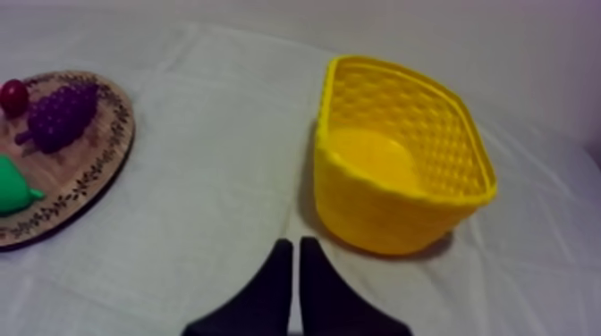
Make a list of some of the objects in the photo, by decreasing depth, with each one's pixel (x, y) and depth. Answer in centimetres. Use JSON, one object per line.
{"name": "yellow basket", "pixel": [401, 160], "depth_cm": 45.4}
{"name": "purple toy grapes", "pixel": [55, 121], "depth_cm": 31.2}
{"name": "brown patterned plate", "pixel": [71, 178], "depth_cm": 30.6}

